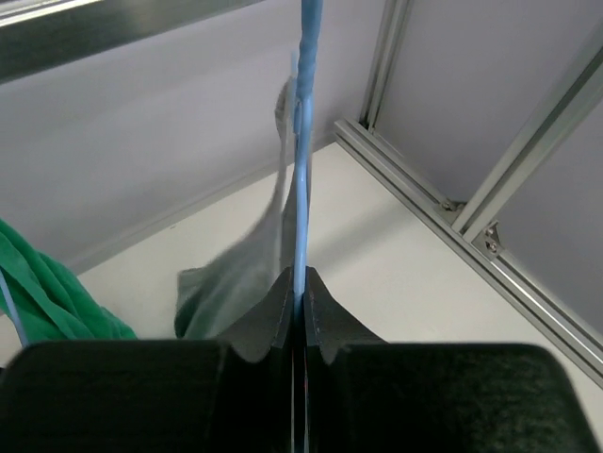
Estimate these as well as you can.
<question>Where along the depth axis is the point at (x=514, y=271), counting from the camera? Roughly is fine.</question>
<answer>Roughly 22 inches.</answer>
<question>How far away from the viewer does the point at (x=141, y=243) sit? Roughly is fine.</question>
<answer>It's about 23 inches away.</answer>
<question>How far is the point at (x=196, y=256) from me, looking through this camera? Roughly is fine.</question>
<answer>23 inches from the camera.</answer>
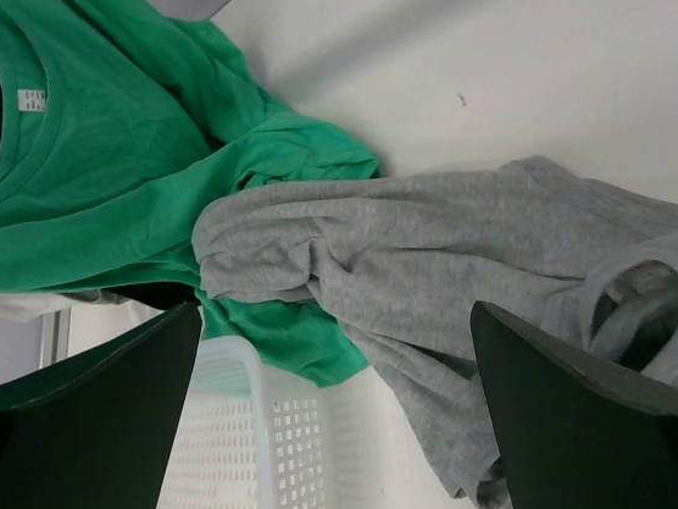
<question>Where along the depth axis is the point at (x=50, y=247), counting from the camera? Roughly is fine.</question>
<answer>Roughly 12 inches.</answer>
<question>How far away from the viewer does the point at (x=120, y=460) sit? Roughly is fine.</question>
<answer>It's about 4 inches away.</answer>
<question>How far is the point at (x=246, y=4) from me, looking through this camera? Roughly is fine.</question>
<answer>24 inches from the camera.</answer>
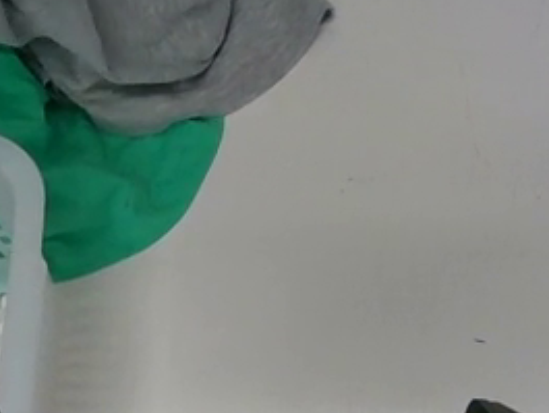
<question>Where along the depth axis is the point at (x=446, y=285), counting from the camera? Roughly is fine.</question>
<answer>Roughly 16 inches.</answer>
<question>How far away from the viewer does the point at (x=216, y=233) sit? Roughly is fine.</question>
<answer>It's about 18 inches away.</answer>
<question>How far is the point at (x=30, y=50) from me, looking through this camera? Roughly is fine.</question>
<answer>18 inches from the camera.</answer>
